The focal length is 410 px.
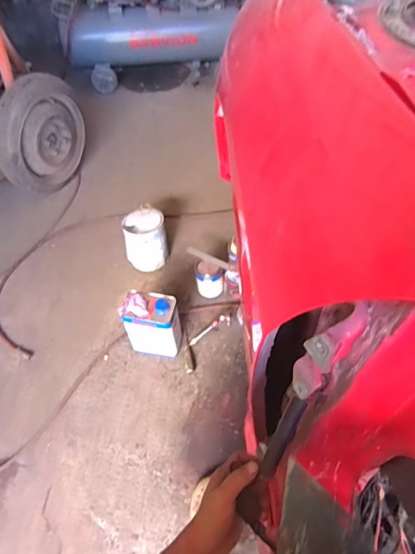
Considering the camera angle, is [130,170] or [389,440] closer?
[389,440]

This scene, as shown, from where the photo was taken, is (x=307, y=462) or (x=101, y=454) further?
(x=101, y=454)

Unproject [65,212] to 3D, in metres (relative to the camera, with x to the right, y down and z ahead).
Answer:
(-0.712, -0.308, 2.053)

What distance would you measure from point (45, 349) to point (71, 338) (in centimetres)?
11.3

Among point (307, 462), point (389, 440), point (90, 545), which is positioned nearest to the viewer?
point (389, 440)

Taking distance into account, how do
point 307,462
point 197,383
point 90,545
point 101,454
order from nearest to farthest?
point 307,462 → point 90,545 → point 101,454 → point 197,383

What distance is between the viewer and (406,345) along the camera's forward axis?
0.315m

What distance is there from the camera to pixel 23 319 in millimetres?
1701

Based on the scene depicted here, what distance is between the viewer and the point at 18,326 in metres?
1.680

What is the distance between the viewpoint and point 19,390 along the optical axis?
150.3cm

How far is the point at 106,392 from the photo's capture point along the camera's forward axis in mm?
1469

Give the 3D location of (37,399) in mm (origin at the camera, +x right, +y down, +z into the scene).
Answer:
(-642, 466, 1468)

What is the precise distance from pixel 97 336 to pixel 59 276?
1.254 feet

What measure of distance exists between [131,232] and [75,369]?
0.604 m

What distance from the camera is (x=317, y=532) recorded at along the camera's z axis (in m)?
0.366

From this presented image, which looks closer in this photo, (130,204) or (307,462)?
(307,462)

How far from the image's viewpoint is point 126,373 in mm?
1518

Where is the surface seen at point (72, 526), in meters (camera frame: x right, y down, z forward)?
(-0.436, 0.811, 1.219)

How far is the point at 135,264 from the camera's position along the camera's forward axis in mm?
1767

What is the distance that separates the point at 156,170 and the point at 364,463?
192.2cm

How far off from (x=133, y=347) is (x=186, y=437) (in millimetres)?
414

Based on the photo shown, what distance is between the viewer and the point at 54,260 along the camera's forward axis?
188.5 cm

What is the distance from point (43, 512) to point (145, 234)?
3.564 feet
